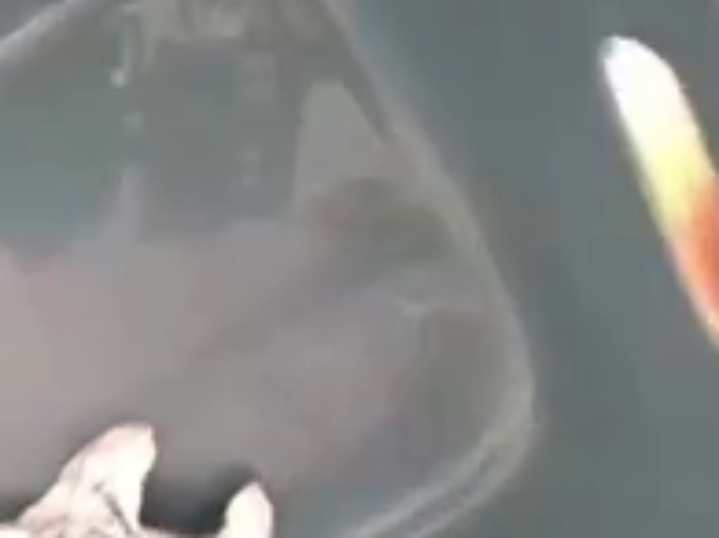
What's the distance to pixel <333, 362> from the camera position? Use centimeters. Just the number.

20.5

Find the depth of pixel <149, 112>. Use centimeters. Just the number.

18.6

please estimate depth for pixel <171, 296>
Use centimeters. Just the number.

19.4

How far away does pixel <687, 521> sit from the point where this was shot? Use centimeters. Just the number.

19.0

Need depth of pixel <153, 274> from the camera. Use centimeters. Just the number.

19.2

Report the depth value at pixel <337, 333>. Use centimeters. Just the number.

20.4

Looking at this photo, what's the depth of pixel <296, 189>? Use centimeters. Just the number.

19.7

